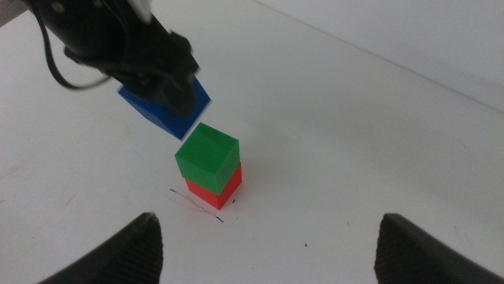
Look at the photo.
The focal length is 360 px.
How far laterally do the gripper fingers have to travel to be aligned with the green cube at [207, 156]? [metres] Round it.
Should be 0.05 metres left.
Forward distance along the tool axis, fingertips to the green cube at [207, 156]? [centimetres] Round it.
Roughly 25 centimetres.
